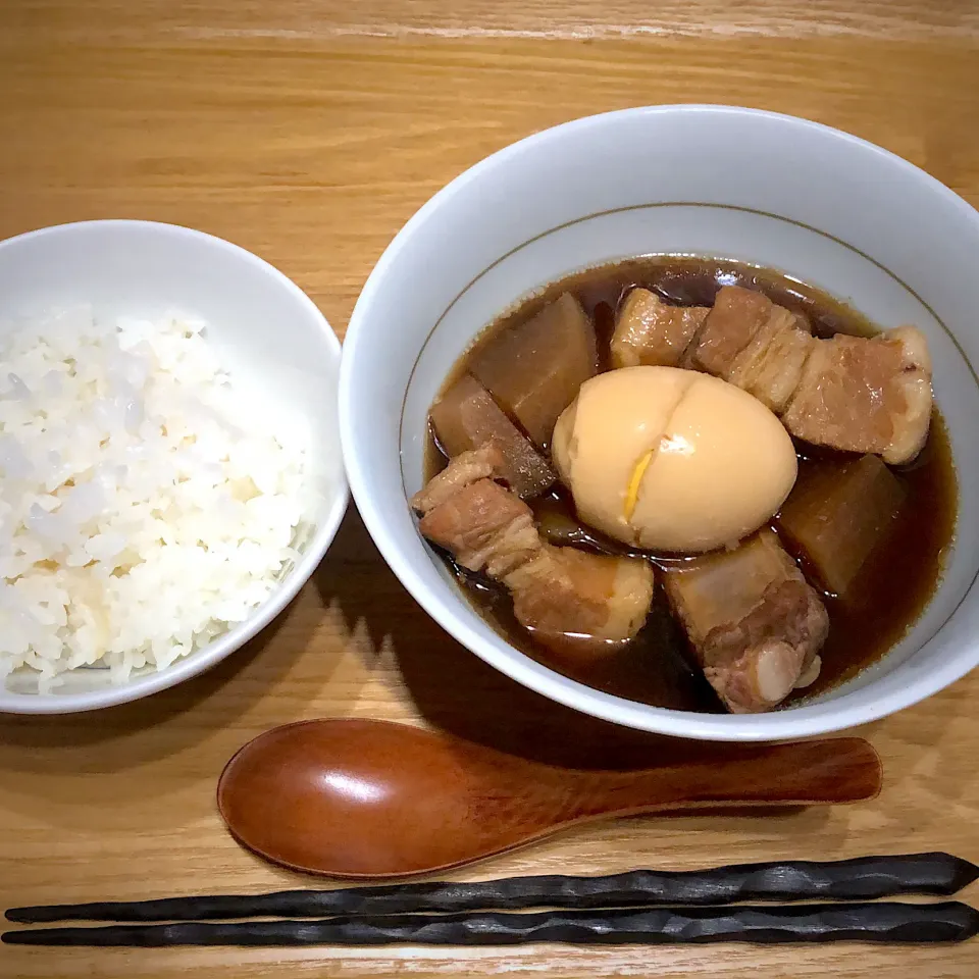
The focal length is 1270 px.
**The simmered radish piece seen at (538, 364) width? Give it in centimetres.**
2.4 cm

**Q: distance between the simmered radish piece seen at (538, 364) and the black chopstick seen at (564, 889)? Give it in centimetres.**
12.1 cm

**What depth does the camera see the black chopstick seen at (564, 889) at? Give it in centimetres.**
28.8 cm

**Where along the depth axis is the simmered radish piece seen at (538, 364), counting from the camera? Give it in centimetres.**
30.1 cm

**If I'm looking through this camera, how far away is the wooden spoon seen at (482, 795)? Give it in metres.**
0.291 m

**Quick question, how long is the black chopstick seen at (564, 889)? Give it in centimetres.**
21.9 cm

